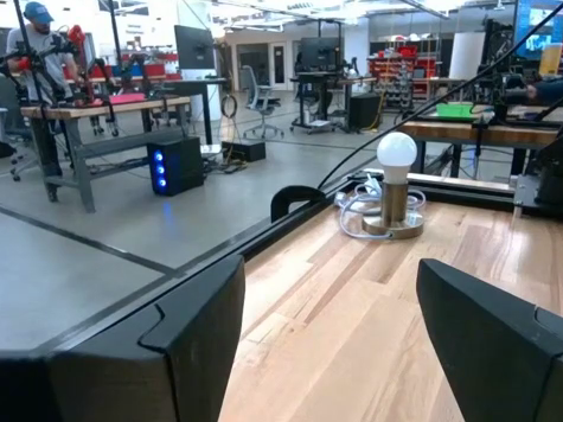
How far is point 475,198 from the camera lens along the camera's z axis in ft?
2.26

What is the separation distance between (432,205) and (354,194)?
145 mm

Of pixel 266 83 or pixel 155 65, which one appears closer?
pixel 155 65

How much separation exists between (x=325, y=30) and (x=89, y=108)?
10.865 ft

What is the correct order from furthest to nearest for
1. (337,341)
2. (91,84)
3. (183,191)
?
(183,191)
(91,84)
(337,341)

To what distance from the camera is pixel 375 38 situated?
4.59 metres

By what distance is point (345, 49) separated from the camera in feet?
15.84

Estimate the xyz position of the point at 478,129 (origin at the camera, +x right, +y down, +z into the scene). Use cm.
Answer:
(64.8, -26.7, 123.4)

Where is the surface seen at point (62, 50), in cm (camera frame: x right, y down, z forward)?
(-148.7, -109.1, 265.6)

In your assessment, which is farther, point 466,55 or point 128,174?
point 128,174

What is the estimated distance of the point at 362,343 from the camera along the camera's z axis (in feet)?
1.19

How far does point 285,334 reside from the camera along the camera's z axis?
1.249ft

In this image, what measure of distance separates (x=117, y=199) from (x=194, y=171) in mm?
686

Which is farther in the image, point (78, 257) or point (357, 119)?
point (357, 119)

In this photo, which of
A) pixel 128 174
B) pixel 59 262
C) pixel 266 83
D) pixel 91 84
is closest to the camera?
pixel 59 262

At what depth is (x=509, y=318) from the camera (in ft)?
0.23

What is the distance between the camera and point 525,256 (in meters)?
0.51

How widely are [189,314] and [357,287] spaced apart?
40.7cm

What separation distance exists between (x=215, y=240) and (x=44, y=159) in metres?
1.86

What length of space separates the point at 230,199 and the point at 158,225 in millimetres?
649

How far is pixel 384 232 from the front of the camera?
583 millimetres

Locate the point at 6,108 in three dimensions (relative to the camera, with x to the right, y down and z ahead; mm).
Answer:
(-2524, -942, 3607)

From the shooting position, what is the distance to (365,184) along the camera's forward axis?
74.6cm
